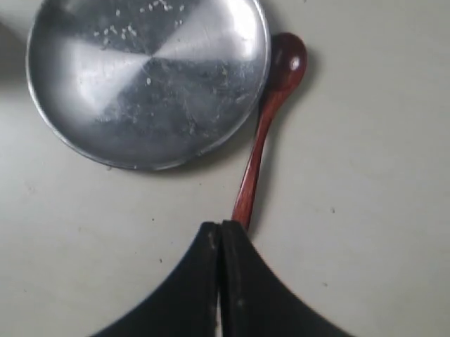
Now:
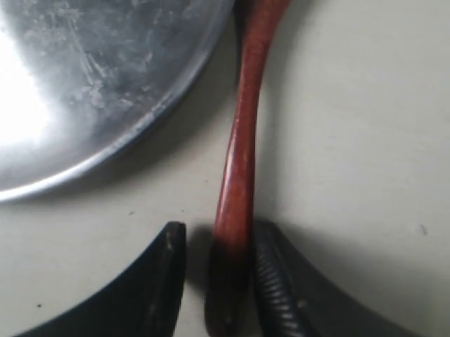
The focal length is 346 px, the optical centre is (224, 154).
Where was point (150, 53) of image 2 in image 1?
[218, 115]
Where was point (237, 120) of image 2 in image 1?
[253, 150]
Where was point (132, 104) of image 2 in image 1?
[208, 136]
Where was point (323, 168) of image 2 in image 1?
[290, 177]
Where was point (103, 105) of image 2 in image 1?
[194, 135]
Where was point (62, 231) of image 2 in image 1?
[167, 189]
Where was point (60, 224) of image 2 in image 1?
[166, 186]
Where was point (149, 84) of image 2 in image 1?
[216, 128]
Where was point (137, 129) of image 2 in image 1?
[211, 147]
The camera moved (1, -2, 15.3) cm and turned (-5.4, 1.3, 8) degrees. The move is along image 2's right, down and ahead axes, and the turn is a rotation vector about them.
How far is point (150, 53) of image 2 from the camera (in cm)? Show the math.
In image 1: (218, 115)
Lens distortion: small
Corrected for the turn = (218, 115) rotated by (5.4, -1.3, -8) degrees = (202, 83)
Parallax in x = 202 - 150 = 52 px
Pixels from centre = 202 - 224 = -22 px
Depth = (focal length · move right - pixels from centre · move ahead) / parallax = (346 · 1 - (-22) · 15.3) / 52 = (346 - (-336.6)) / 52 = 682.6 / 52 = 13.1 cm
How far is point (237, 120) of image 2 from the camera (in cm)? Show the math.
In image 1: (253, 150)
Lens distortion: small
Corrected for the turn = (253, 150) rotated by (5.4, -1.3, -8) degrees = (242, 114)
Parallax in y = 114 - 120 = -6 px, too small to triangulate
Depth ≈ 12.3 cm
